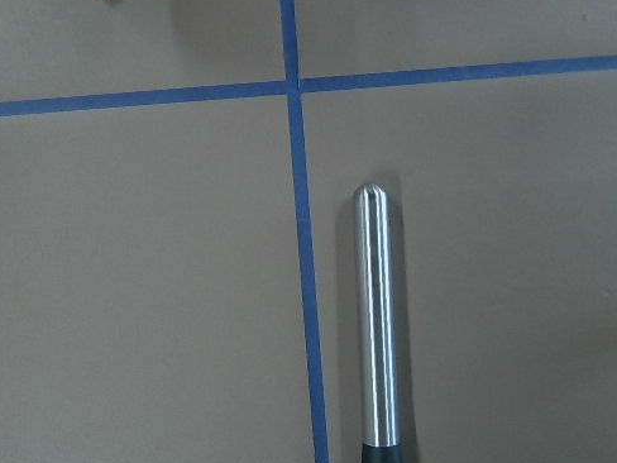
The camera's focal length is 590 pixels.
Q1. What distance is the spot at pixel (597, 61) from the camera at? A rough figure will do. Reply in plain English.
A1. I'd say 41 cm.

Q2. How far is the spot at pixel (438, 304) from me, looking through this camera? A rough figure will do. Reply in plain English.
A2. 41 cm, roughly.

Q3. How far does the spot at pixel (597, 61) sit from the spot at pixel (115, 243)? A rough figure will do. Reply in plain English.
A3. Roughly 36 cm.

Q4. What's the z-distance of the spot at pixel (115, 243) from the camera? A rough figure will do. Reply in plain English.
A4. Roughly 41 cm.

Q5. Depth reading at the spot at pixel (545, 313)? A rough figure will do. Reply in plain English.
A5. Around 41 cm.

